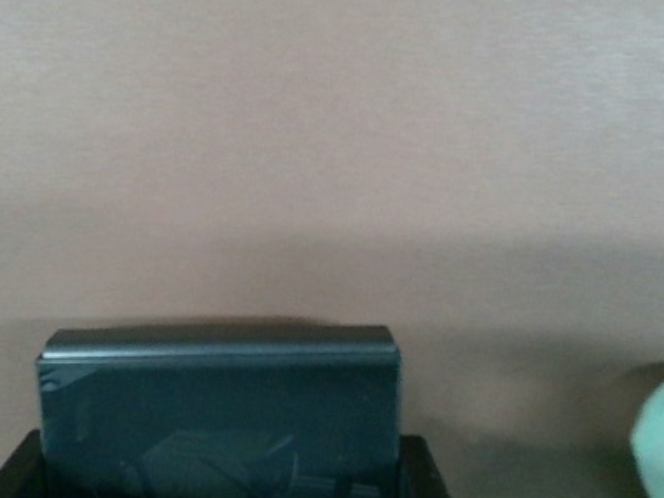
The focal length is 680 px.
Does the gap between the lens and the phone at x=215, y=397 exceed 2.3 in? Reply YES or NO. YES
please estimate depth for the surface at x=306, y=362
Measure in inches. 5.2 in
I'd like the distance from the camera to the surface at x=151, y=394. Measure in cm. 13.1 cm
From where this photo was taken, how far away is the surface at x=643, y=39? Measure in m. 0.167 m
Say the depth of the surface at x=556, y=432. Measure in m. 0.179 m
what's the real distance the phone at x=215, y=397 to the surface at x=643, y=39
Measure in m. 0.131 m
